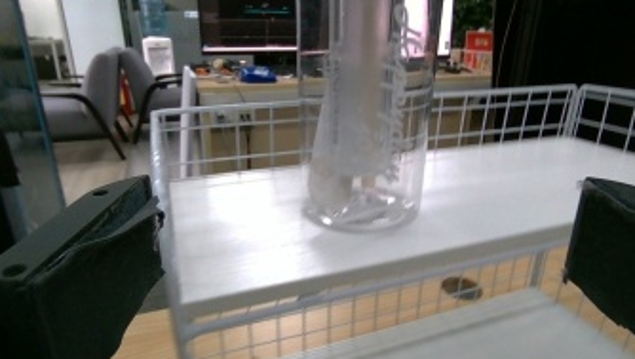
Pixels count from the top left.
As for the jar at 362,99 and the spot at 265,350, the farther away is the spot at 265,350.
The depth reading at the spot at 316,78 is 205 mm.
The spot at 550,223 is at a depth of 233 mm.
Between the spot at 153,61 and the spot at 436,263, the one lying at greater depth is the spot at 153,61.
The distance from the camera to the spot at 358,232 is 226 mm.
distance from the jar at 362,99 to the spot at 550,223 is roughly 133 mm
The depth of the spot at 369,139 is 205 mm.
